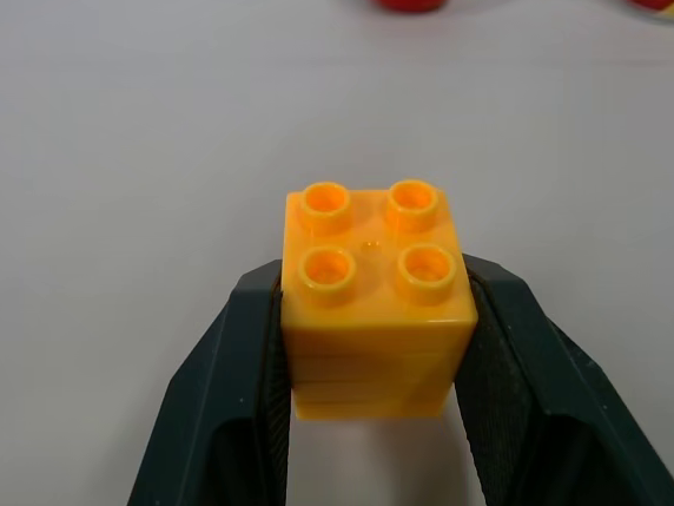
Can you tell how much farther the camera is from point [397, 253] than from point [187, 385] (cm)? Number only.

2.1

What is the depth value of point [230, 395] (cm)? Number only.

6.0

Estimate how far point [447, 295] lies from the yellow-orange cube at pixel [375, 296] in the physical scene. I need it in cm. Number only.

1.2

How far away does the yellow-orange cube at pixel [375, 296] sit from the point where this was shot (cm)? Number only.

7.7

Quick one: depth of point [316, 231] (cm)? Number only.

8.7

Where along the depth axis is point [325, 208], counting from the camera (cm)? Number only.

9.1

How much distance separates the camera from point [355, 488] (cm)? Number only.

9.2

